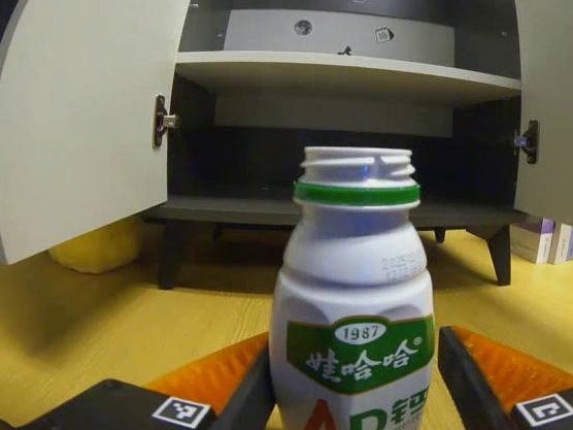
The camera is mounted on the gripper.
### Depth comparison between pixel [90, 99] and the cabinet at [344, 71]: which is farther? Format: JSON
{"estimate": "cabinet at [344, 71]"}

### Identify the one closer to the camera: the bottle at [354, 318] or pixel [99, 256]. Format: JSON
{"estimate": "bottle at [354, 318]"}

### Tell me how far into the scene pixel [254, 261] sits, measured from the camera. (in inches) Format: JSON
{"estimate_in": 22.5}

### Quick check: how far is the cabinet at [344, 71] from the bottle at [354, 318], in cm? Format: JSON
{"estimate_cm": 37.2}

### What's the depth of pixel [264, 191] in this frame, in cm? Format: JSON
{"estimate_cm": 52.8}

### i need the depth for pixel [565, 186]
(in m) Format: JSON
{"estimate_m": 0.273}

